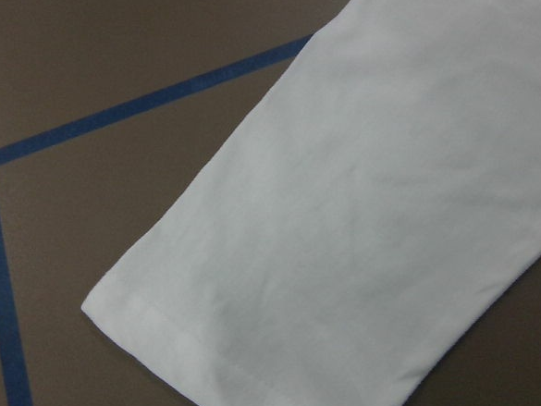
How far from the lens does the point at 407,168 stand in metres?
0.205

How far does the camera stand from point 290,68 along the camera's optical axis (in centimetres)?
23.0

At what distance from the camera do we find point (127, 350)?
0.183 m

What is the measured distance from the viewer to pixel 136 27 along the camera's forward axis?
0.808ft

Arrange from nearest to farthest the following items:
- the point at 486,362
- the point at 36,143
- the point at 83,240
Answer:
the point at 486,362
the point at 83,240
the point at 36,143

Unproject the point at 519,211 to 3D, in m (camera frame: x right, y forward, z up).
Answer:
(0.113, 0.195, -0.004)

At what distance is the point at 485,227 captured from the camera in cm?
19.3

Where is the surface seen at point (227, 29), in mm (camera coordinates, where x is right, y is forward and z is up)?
(-24, 242, 98)

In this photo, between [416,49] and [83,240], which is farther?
[416,49]

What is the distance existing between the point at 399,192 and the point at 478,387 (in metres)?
0.087

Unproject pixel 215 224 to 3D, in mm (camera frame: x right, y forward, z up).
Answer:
(-26, 201, -10)

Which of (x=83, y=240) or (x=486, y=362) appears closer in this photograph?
(x=486, y=362)

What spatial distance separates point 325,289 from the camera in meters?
0.188

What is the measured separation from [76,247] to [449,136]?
0.186 meters

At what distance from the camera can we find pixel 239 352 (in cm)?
18.0

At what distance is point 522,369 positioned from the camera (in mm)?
172

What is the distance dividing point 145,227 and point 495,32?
0.210 metres

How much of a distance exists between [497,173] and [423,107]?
48 millimetres

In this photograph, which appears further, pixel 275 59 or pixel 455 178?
pixel 275 59

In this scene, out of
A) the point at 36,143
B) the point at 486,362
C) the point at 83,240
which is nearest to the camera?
the point at 486,362

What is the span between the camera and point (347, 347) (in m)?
0.178

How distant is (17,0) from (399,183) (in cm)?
24.8

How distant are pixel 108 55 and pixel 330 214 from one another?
0.152m
